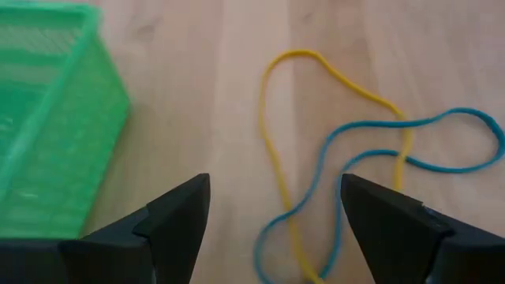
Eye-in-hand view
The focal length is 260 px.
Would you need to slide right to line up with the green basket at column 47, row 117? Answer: nope
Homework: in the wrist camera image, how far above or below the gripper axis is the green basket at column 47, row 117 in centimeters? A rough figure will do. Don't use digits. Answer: three centimetres up
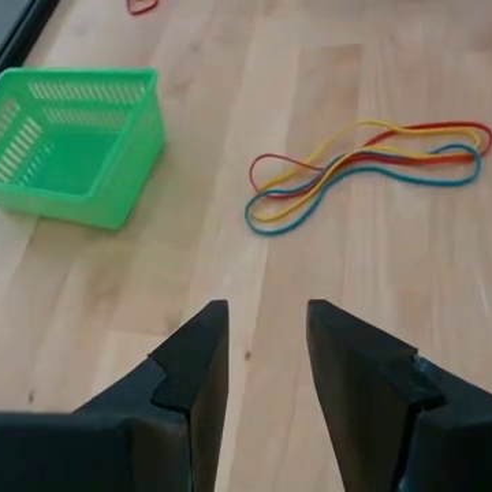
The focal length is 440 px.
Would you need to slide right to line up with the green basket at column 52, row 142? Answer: nope
